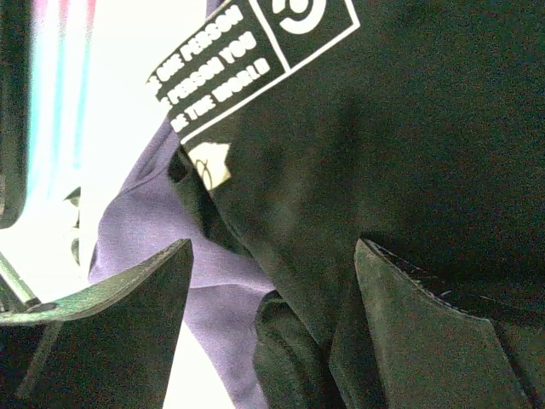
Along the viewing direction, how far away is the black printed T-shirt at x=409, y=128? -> 4.9 inches
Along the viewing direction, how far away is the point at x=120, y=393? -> 3.3 inches
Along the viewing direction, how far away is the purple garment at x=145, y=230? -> 7.4 inches
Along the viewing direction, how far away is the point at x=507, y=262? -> 4.7 inches
